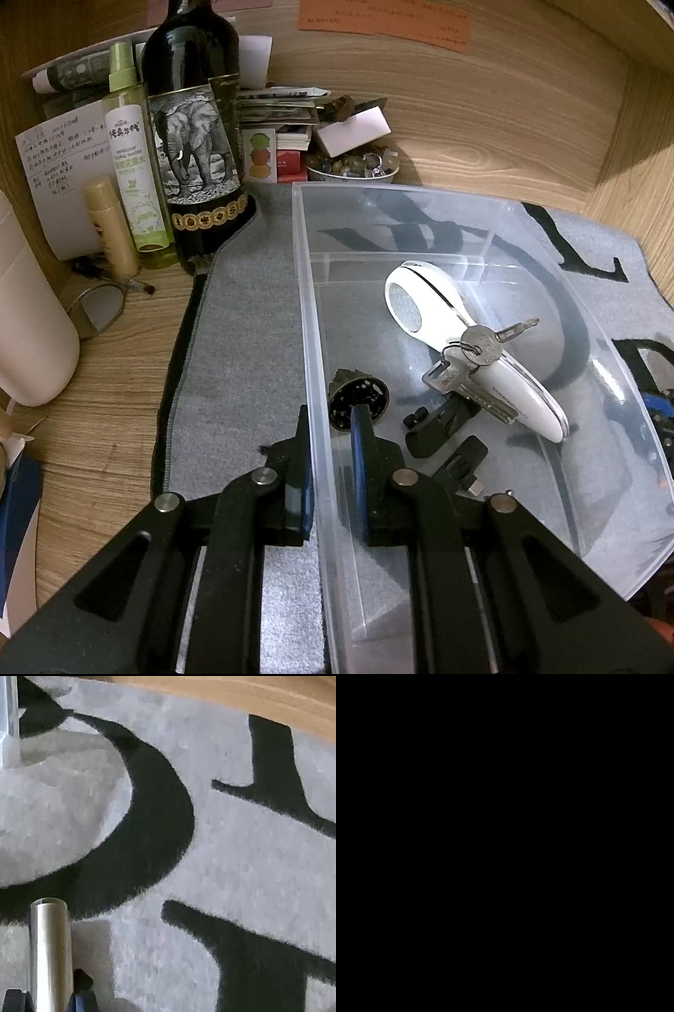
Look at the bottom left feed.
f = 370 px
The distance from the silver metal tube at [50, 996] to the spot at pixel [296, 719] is three hundred ninety-three millimetres.
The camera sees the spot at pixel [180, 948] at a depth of one hundred forty-eight millimetres.
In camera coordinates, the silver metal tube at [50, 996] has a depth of one hundred two millimetres.
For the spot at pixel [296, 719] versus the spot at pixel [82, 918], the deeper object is the spot at pixel [296, 719].
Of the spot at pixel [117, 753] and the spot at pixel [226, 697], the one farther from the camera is the spot at pixel [226, 697].
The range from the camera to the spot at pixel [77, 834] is one hundred eighty-three millimetres.
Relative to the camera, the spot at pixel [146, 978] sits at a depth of one hundred thirty-four millimetres.
